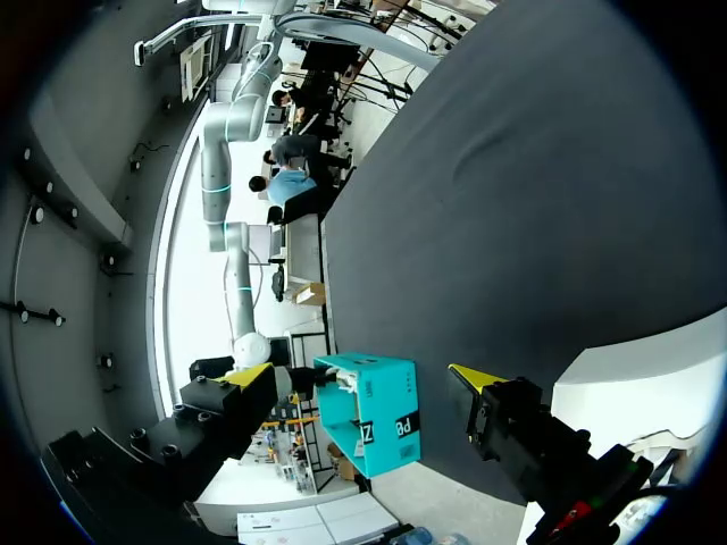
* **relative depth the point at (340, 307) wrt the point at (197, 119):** -163.8 centimetres.
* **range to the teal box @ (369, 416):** 46.6 centimetres.
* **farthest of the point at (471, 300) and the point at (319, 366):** The point at (319, 366).
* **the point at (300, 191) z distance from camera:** 231.1 centimetres.
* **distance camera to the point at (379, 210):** 70.2 centimetres.
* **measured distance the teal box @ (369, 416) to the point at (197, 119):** 462.1 centimetres.
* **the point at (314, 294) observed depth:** 280.6 centimetres.
